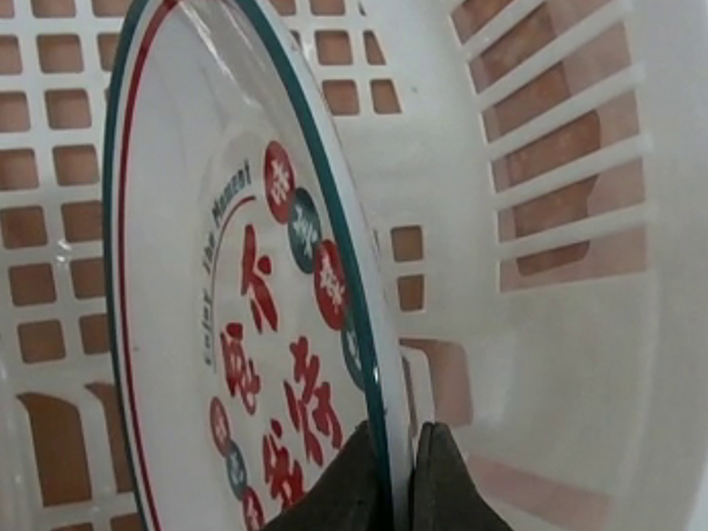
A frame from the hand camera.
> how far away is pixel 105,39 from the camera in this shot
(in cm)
33.4 cm
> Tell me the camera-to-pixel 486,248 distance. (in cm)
34.5 cm
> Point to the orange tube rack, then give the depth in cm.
Not in this picture
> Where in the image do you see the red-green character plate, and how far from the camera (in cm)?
233,305, 21.5 cm
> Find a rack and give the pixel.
584,162
